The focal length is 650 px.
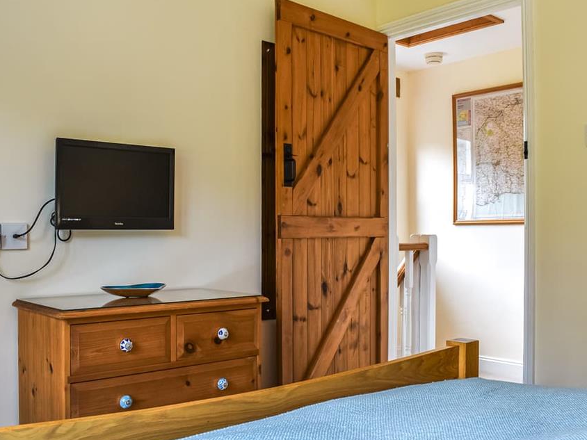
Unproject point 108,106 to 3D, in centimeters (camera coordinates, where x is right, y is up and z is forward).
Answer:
(-76, 46, 266)

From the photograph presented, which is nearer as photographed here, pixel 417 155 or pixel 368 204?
pixel 368 204

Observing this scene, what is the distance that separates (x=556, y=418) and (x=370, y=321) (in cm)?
231

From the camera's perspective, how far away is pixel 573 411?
1.33m

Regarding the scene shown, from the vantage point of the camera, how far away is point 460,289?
207 inches

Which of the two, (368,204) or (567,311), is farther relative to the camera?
(368,204)

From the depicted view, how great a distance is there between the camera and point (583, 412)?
1.32 meters

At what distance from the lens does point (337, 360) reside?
3.37 metres

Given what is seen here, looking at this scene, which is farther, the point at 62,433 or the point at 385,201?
the point at 385,201

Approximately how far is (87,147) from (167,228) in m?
0.48

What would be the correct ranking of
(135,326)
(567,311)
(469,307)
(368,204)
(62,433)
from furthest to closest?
(469,307) > (368,204) > (567,311) > (135,326) > (62,433)

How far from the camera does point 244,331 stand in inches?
96.8

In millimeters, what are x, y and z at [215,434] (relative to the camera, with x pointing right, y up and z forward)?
(-135, -370, 1122)

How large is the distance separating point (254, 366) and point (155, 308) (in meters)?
0.51

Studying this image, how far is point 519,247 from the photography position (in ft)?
16.0

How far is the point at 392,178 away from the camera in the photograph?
3770 millimetres

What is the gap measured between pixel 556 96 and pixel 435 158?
99.5 inches

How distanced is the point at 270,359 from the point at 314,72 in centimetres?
146

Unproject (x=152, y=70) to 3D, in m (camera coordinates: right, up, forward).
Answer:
(-0.61, 0.65, 2.80)

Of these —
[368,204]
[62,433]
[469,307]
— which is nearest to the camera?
[62,433]

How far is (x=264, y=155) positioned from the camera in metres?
3.22

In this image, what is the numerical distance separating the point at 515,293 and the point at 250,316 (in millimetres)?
3060

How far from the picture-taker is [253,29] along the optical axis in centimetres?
319
